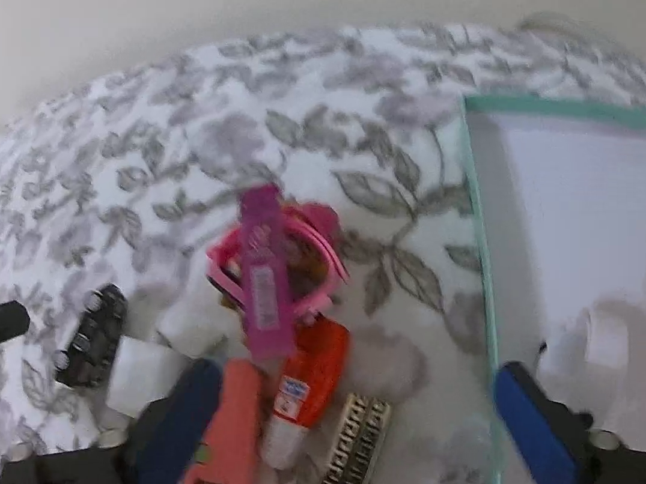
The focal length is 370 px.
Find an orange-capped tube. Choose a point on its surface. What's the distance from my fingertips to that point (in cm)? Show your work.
Where the fingertips would meet: at (357, 360), depth ≈ 12.9 cm
Orange-capped tube: at (309, 376), depth ≈ 16.1 cm
Ahead = object depth − fingertip depth = 16.1 − 12.9 = 3.2 cm
Right of the fingertips ≈ -2.1 cm
Down from the fingertips ≈ 1.7 cm
Straight-line distance = √(ahead² + right² + down²) = √(3.2² + (-2.1)² + 1.7²) = 4.2 cm
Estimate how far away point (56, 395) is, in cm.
18.6
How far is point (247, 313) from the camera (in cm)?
14.8
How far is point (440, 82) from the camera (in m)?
0.278
